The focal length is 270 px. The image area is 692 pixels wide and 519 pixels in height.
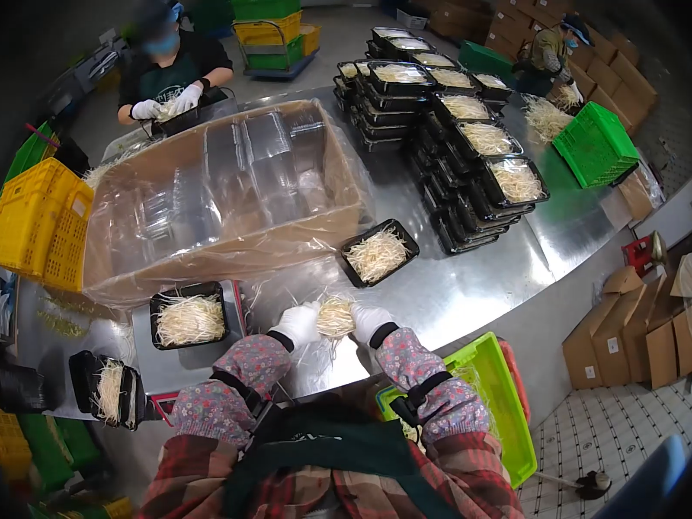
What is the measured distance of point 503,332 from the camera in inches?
59.59

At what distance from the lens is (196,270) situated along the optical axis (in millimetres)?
501

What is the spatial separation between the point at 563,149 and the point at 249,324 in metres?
1.707

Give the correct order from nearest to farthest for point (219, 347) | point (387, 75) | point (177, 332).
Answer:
point (177, 332)
point (219, 347)
point (387, 75)

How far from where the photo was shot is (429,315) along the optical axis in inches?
25.90

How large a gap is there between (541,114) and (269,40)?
2.314 m

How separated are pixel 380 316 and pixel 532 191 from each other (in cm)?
44.5

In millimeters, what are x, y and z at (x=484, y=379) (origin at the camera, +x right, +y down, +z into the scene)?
(492, 425, 781)

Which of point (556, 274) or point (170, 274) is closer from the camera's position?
point (170, 274)

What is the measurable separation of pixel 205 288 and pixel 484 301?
71.3 cm

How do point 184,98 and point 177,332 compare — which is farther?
point 184,98

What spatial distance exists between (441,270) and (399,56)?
0.736 meters

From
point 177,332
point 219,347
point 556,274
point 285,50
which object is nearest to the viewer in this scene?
point 177,332

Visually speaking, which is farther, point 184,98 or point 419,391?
point 184,98

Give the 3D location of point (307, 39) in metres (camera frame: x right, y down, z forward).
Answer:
(-0.390, -2.381, 2.129)

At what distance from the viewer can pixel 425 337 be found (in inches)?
24.84

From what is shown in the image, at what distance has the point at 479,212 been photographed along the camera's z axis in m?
0.568

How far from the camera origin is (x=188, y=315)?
45.6 cm

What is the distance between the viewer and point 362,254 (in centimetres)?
65.6

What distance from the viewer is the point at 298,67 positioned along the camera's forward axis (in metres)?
2.225

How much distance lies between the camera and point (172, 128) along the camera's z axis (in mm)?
689

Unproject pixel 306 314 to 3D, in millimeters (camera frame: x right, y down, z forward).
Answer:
(-81, 114, 542)

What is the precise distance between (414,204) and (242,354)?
0.659 metres
